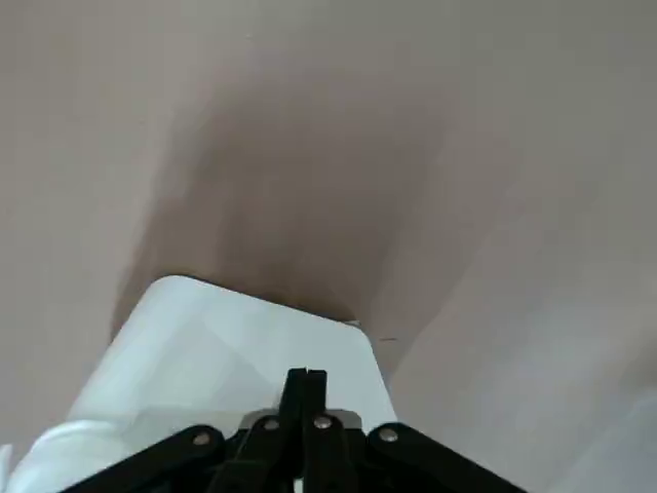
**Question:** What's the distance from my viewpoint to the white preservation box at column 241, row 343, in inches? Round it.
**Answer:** 7

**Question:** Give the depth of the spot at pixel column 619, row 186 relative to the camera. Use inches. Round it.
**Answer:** 8

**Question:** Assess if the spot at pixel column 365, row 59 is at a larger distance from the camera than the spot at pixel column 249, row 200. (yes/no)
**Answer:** No

